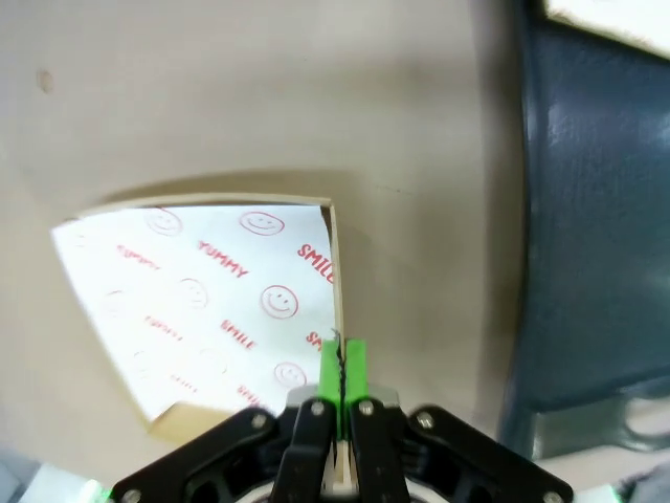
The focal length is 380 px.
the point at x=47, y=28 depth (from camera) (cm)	13.7
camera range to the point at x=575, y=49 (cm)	12.0
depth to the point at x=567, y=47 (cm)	12.1
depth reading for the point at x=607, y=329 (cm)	16.9
